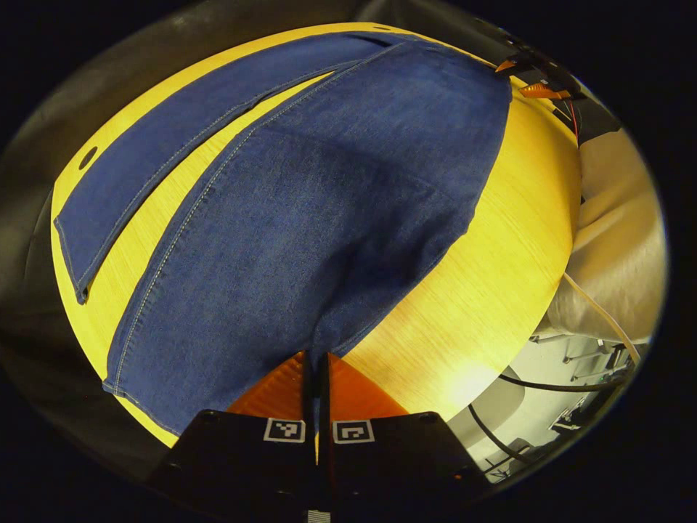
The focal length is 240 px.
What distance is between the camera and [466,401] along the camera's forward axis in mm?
144

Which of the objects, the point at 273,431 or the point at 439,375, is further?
the point at 439,375

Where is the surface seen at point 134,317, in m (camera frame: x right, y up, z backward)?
(-0.189, -0.057, -0.136)

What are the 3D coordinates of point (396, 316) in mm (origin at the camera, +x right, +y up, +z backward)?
(32, -41, -149)

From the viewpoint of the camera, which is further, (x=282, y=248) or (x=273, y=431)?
(x=282, y=248)

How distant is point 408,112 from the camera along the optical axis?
171mm

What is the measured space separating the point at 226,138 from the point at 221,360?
225 mm

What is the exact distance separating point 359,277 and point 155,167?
0.24 metres

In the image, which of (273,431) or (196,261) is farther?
(196,261)

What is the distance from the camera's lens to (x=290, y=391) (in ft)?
0.30

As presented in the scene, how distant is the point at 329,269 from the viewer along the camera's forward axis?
15.1 cm

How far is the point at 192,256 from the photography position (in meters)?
0.15

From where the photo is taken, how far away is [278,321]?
0.469 feet

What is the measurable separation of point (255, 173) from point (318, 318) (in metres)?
0.13

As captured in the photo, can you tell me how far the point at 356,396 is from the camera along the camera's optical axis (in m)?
0.09

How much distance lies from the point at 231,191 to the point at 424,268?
0.518ft

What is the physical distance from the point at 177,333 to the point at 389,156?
22.8cm

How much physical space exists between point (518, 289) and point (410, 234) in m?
0.11

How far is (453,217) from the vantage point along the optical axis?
0.512ft

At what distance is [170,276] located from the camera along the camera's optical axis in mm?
146

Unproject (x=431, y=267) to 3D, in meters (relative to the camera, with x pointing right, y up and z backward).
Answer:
(0.057, -0.005, -0.153)
